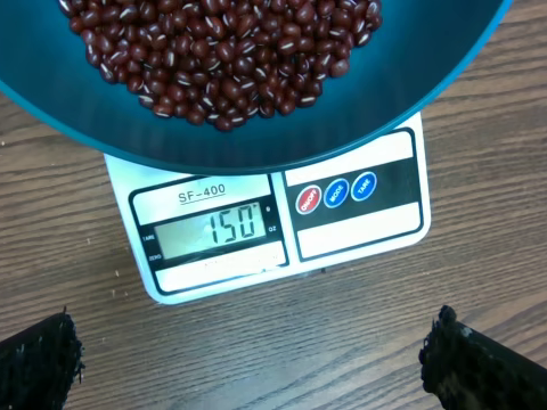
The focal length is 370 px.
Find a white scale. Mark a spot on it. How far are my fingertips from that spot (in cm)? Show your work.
Where the fingertips would meet: at (256, 337), depth ≈ 9.5 cm
White scale: at (229, 232), depth ≈ 18.4 cm
Forward = object depth - fingertip depth = 18.4 - 9.5 = 8.9 cm
Right of the fingertips ≈ -1.4 cm
Down from the fingertips ≈ -2.0 cm
Straight-line distance = sqrt(forward^2 + right^2 + down^2) = sqrt(8.9^2 + (-1.4)^2 + (-2.0)^2) = 9.2 cm
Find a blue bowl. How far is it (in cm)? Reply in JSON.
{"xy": [11, 35], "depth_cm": 10.9}
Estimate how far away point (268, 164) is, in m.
0.103
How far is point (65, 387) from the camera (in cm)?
9.1
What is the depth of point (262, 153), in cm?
11.7
